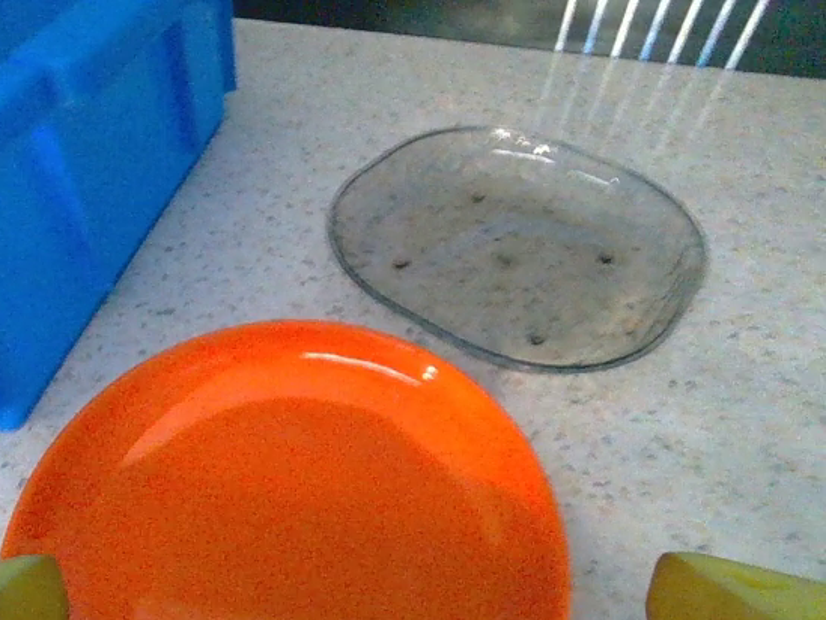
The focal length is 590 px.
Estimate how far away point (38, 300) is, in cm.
18.9
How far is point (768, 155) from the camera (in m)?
0.318
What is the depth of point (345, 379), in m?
0.203
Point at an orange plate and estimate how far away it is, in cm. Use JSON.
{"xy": [292, 527], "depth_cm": 17.5}
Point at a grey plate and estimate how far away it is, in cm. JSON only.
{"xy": [518, 246], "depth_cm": 26.4}
